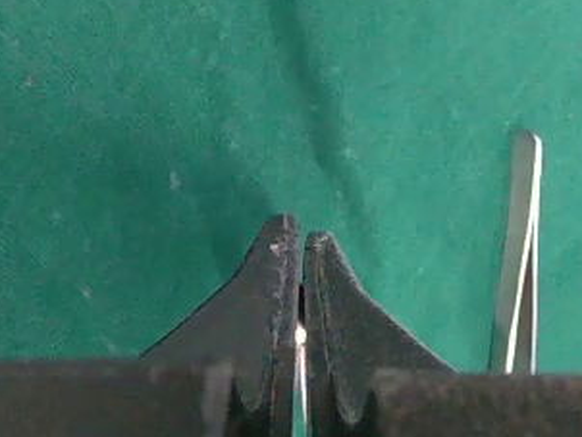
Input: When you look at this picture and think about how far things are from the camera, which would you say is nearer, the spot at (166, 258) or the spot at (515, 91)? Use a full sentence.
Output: In the comparison between the spot at (166, 258) and the spot at (515, 91), the closer to the camera is the spot at (166, 258).
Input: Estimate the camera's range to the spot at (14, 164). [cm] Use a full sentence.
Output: The camera sees the spot at (14, 164) at a depth of 13.1 centimetres.
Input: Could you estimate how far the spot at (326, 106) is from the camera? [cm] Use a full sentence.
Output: Seen from the camera, the spot at (326, 106) lies at a depth of 16.2 centimetres.
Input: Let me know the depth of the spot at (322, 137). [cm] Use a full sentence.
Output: The photo places the spot at (322, 137) at a depth of 16.4 centimetres.
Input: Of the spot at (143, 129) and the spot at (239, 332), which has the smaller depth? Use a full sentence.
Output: Out of the spot at (143, 129) and the spot at (239, 332), closest to the camera is the spot at (239, 332).
